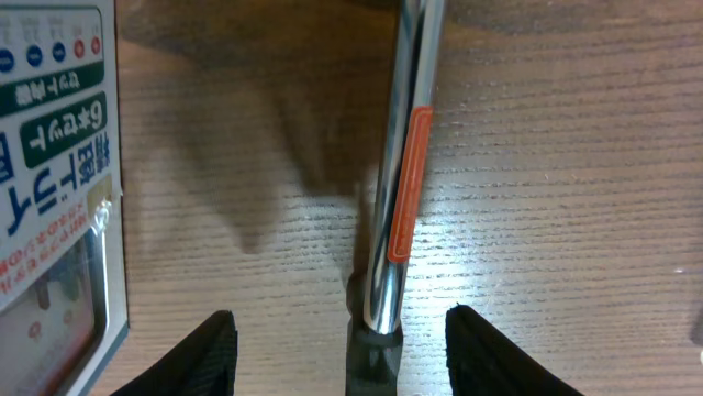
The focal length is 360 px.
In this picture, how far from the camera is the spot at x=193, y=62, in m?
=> 0.094m.
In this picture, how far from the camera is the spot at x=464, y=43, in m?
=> 0.092m.
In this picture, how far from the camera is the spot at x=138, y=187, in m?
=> 0.111m.
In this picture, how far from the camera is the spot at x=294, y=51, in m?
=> 0.093m.
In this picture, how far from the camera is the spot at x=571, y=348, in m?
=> 0.144m.
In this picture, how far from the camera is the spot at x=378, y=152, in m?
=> 0.105m.
